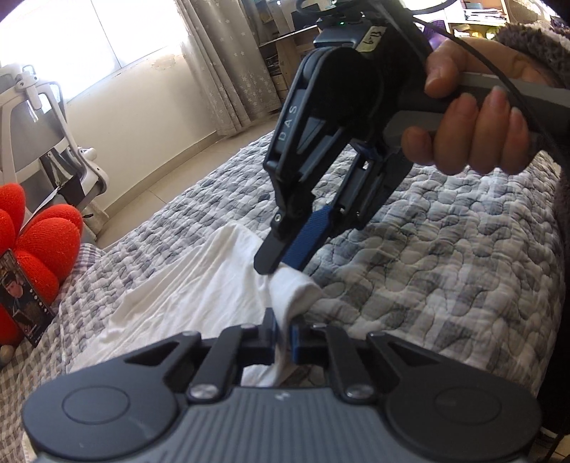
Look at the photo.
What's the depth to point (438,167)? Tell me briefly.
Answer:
Estimated at 12.8 cm.
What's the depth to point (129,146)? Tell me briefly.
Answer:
Estimated at 183.0 cm.
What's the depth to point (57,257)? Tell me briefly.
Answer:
Estimated at 36.4 cm.
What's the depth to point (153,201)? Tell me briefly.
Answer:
Estimated at 172.3 cm.
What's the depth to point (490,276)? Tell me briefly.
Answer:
Estimated at 12.9 cm.
